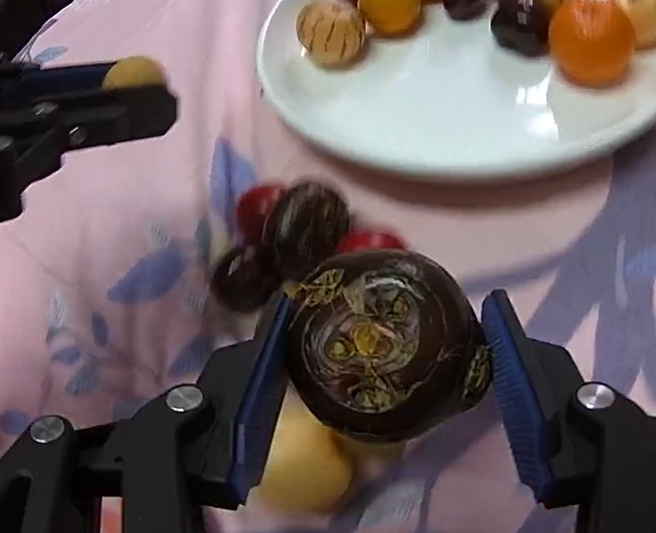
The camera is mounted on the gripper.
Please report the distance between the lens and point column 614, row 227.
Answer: Around 182mm.
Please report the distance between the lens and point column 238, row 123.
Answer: Around 285mm.
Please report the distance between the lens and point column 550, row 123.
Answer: Around 212mm.
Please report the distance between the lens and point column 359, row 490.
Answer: Around 170mm.
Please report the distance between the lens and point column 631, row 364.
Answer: Around 157mm.
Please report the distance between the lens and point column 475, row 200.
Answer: Around 212mm.
